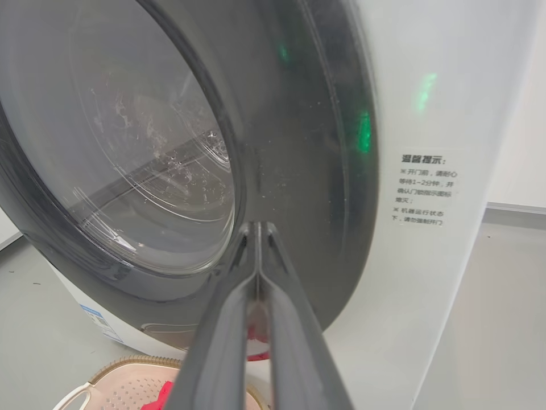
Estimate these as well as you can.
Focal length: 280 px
depth of the surface at (380, 118): 159 millimetres.
the surface at (24, 86) depth estimate: 272 millimetres.
the surface at (119, 266) depth from viewpoint: 327 millimetres.
